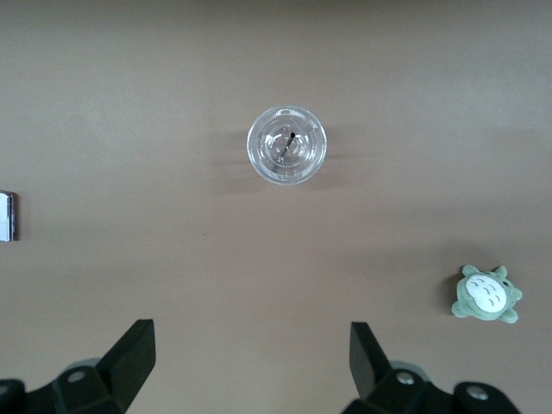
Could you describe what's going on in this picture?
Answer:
A plain, pale greyish-beige surface holds a clear round glass near the top middle and a small green toy with a white belly on the right. A shiny, silvery object is partly cut off at the left edge. Two black gripper fingers reach in from the bottom.
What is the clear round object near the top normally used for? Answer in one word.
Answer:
Drinking
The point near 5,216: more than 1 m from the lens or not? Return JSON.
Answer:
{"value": false}
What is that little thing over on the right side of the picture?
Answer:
A small green plush toy
